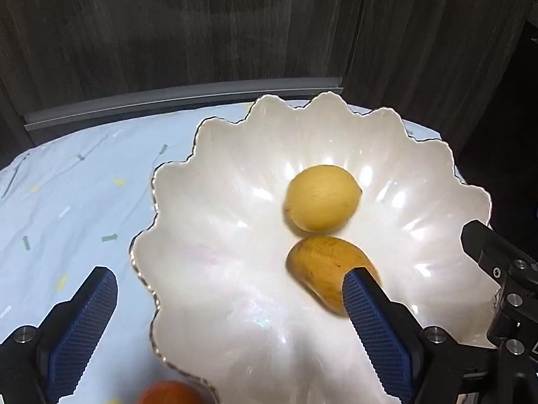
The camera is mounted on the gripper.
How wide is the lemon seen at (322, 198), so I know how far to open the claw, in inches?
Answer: 2.4 in
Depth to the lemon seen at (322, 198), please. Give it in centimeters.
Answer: 23.4 cm
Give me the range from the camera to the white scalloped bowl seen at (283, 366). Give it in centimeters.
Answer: 19.3 cm
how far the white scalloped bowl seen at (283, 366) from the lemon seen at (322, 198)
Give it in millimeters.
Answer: 129 mm
